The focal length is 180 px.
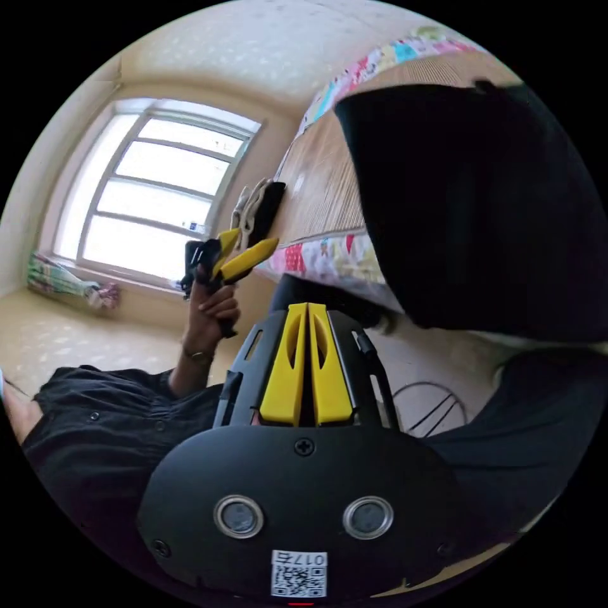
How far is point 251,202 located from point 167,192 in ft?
4.621

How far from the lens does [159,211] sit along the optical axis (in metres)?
1.259

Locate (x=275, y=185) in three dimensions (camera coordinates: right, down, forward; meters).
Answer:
(-0.154, -0.648, 0.782)

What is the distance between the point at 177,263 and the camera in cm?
149.8

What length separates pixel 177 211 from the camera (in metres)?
1.344

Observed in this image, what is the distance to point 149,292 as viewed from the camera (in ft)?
4.399

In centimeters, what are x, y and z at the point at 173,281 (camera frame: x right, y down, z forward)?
(-135.3, -29.5, 149.9)

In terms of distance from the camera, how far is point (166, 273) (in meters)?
1.477

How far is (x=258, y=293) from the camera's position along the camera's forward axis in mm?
1788

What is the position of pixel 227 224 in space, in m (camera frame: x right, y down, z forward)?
(-0.731, -0.806, 1.456)

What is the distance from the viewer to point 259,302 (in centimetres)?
182.3

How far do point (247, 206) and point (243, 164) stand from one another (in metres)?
1.092

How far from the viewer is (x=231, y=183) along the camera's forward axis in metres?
1.328

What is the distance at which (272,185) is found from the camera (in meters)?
0.775
